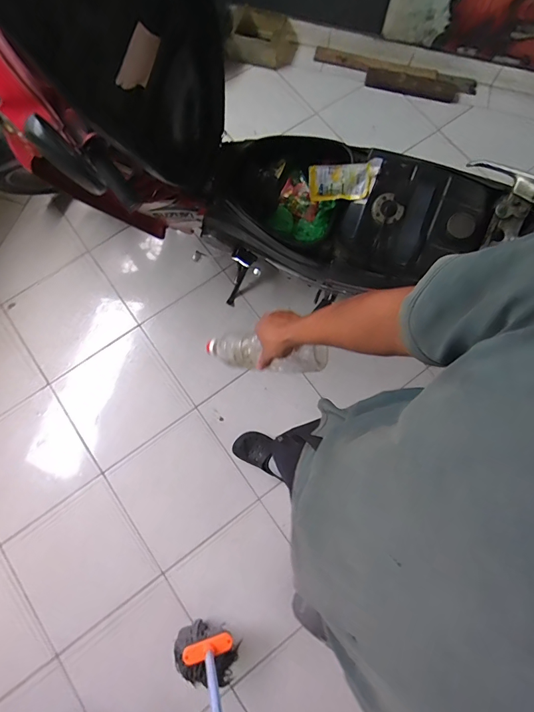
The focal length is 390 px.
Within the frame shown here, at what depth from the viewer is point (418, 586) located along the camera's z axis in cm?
24.5

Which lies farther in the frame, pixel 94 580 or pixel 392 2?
pixel 392 2

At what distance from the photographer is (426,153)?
2.057 m

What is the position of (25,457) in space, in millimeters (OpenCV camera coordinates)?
(-916, 387, 1469)

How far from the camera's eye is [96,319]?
162.5 cm

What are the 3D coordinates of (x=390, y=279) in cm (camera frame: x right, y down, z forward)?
(29.6, -18.3, 92.5)

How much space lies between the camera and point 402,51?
1.966 m

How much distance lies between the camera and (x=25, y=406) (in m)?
1.525

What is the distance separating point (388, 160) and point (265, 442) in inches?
39.70

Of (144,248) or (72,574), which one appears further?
(144,248)

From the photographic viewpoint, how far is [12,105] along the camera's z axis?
674mm

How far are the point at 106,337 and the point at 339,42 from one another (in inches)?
74.95

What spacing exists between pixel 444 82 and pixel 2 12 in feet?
7.373

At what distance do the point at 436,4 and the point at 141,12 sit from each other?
1.841 m

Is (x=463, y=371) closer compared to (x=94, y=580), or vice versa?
(x=463, y=371)

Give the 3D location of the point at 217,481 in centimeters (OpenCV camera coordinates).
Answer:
(-18.9, 47.9, 148.1)

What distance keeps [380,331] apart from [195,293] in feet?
4.276

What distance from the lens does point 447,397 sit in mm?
252

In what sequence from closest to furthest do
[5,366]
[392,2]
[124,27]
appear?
[124,27] < [5,366] < [392,2]

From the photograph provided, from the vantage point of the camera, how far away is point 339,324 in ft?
1.732

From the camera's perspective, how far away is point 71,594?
4.493ft

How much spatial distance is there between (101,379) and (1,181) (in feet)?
2.591

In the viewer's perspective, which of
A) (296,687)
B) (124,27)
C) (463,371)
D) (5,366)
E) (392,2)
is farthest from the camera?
(392,2)
